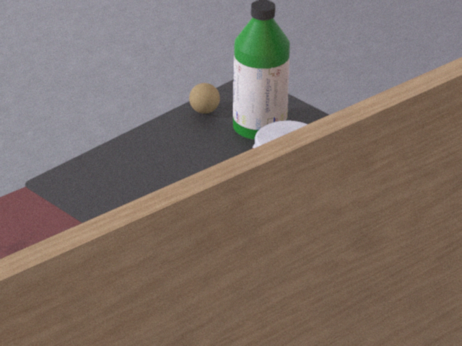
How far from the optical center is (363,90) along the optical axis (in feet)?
11.567

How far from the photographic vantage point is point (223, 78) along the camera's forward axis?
11.672 feet

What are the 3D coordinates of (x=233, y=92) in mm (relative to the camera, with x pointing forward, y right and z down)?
(2138, 3, -103)

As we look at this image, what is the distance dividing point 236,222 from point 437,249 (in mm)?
255

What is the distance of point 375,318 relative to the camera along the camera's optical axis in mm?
1398

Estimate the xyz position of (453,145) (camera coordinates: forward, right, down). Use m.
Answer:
(1.360, 0.181, -0.022)

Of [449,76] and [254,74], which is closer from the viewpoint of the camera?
[449,76]

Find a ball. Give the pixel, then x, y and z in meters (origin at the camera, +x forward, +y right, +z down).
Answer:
(204, 98), at (2.161, -0.034, -0.096)

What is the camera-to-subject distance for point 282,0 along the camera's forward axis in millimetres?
3861

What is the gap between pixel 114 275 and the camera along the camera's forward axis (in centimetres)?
116.2

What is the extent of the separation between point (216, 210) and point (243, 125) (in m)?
0.935

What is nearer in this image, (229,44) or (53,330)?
(53,330)

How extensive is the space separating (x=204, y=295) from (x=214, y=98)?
3.112 ft

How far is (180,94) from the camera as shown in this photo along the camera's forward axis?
3503 mm

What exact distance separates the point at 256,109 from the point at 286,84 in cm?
5.0

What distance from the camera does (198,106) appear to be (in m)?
2.166

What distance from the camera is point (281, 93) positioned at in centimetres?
211.1

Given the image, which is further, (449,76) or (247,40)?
(247,40)
